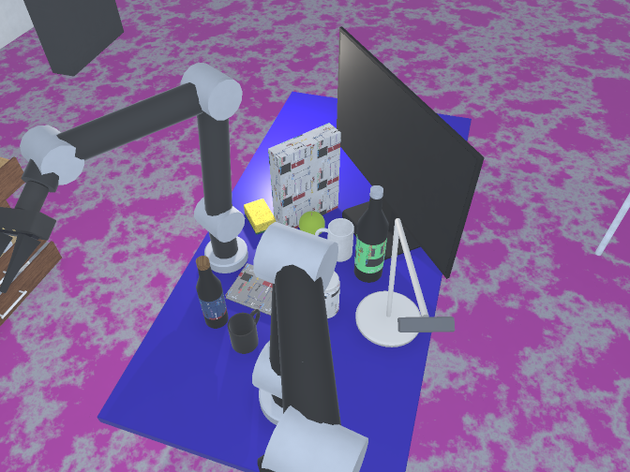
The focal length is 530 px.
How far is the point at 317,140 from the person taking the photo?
139.6cm

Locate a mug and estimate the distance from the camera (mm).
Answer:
(242,328), 1315 mm

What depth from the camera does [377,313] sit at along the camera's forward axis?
1342mm

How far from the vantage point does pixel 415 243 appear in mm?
1513

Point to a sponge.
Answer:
(259, 215)

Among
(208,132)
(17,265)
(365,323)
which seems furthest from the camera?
(365,323)

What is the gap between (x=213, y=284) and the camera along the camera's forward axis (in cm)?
122.4

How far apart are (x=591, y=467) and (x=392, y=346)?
45.98 inches

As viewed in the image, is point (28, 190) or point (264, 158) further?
point (264, 158)

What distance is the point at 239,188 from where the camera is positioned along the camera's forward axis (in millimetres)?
1687

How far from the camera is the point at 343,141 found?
5.290 ft

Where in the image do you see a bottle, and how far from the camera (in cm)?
[211,295], 123.2 cm

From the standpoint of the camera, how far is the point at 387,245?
59.29 inches

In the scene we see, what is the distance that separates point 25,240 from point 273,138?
3.367 feet

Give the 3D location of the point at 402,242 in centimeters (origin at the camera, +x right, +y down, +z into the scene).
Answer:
(17.8, 1.2, 109.4)

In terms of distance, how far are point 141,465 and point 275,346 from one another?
1239 millimetres

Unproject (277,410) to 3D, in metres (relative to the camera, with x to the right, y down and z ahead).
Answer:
(-0.082, 0.378, 1.150)

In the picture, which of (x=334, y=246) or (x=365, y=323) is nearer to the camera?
(x=334, y=246)

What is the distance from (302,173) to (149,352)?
0.603 m

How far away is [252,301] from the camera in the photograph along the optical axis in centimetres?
137.5
